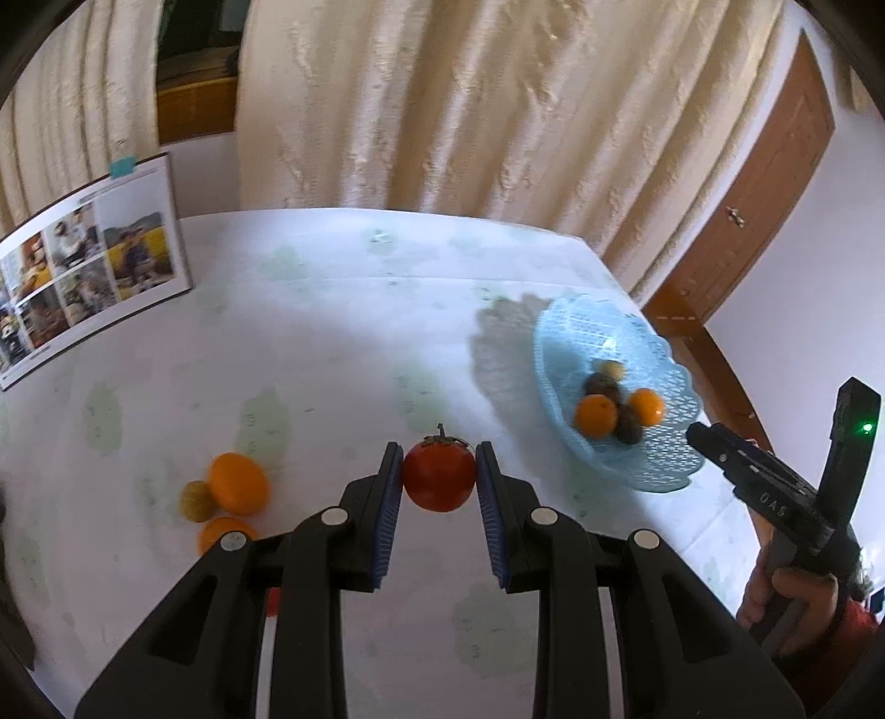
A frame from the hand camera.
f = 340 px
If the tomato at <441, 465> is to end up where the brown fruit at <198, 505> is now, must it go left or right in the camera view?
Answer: left
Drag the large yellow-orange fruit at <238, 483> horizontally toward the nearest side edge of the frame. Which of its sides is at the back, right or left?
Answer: right
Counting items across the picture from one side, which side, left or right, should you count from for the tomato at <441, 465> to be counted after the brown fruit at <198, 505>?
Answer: left
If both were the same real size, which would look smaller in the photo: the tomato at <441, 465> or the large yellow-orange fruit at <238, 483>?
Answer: the large yellow-orange fruit
